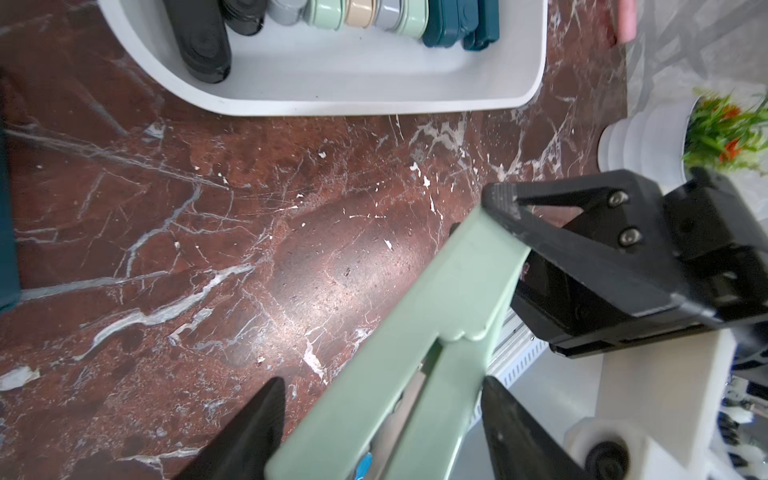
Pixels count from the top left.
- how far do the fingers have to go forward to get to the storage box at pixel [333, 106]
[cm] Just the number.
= 13.6
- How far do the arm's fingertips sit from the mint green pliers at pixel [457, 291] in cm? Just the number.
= 4.3
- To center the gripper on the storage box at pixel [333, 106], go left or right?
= left
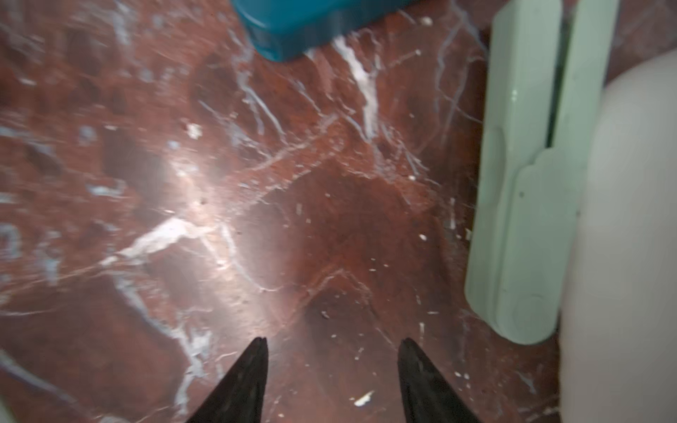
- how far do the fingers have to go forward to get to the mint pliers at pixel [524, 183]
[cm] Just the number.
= 3.6
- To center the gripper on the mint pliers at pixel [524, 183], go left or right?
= right
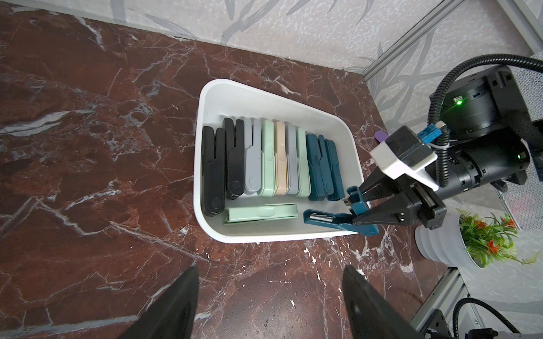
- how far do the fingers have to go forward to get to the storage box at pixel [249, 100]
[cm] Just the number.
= 31.7
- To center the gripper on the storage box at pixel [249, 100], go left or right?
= left
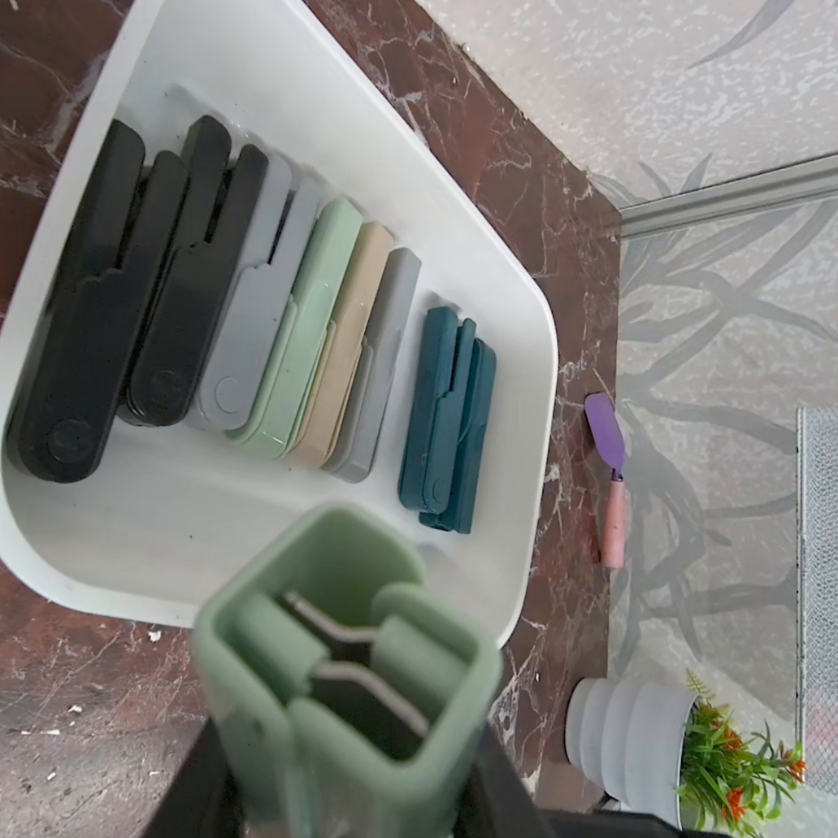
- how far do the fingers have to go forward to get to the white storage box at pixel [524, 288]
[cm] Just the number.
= 32.9
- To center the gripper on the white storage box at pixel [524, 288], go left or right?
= right
